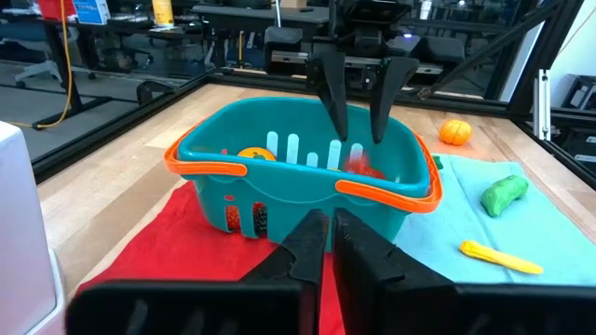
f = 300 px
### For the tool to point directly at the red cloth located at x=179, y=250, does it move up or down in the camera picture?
down

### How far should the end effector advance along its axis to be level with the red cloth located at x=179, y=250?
13.9cm

